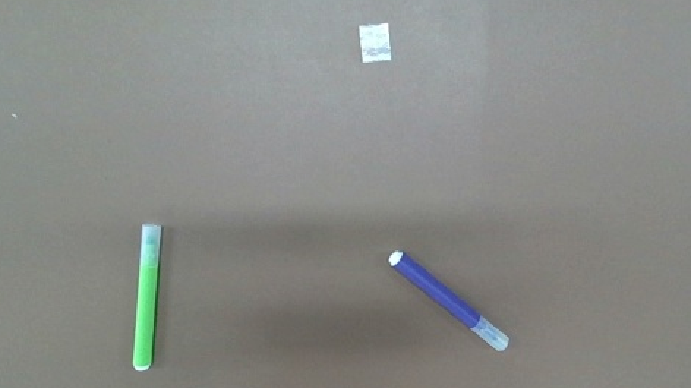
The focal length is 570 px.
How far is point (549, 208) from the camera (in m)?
0.493
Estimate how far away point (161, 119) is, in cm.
46.9
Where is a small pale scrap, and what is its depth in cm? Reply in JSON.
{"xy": [374, 41], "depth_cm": 46.2}
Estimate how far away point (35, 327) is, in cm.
50.0
